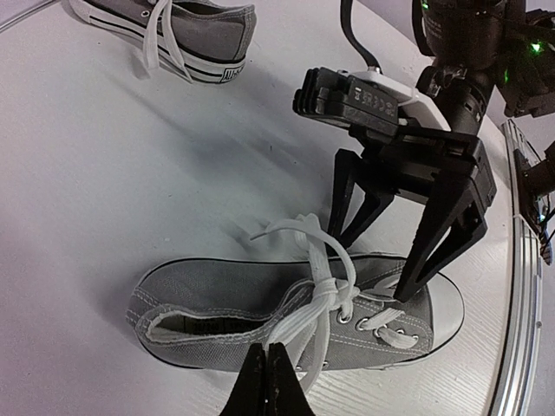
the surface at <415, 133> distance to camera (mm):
167
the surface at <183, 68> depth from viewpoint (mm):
242
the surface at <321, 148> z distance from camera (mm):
271
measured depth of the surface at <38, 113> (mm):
185
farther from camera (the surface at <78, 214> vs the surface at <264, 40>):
surface at <264, 40>
